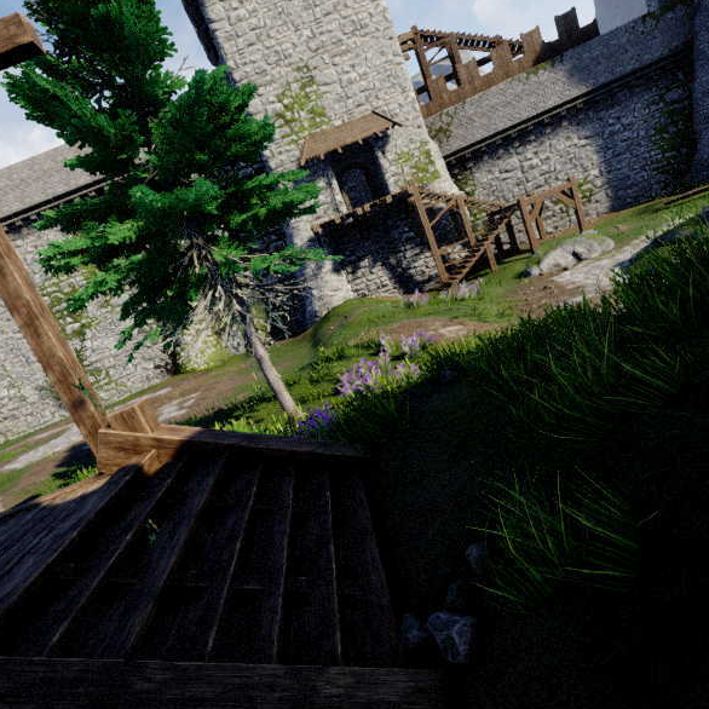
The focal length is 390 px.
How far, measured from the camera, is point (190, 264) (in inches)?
328

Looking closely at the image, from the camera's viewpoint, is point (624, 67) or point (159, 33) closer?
point (159, 33)

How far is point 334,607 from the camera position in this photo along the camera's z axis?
264 centimetres

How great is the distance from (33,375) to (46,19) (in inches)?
1072

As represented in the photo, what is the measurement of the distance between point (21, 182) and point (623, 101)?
124ft

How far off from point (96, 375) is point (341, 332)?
66.4 feet

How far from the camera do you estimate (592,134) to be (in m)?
24.8

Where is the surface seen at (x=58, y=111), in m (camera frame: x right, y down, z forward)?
(-4.62, -3.79, 6.00)

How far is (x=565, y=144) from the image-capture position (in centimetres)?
2512

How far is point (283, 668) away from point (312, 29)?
92.8 ft

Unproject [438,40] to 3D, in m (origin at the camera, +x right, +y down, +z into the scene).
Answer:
(5.64, -21.13, 26.10)

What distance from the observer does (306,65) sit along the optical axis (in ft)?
72.8

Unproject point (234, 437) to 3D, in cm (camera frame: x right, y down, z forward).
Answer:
(-146, 100, 467)

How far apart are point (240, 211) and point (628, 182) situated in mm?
27661

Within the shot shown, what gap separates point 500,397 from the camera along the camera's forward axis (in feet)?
12.1

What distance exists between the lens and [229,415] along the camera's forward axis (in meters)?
11.5

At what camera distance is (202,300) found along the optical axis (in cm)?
794

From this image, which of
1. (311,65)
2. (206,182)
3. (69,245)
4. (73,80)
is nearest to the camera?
(206,182)

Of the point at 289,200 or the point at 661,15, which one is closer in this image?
the point at 289,200

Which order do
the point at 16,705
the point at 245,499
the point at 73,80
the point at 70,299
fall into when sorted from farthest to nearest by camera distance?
1. the point at 73,80
2. the point at 70,299
3. the point at 245,499
4. the point at 16,705

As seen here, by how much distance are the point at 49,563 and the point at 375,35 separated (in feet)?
92.0

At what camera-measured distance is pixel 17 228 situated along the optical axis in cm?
2486

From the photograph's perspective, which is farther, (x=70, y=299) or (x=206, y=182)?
(x=70, y=299)
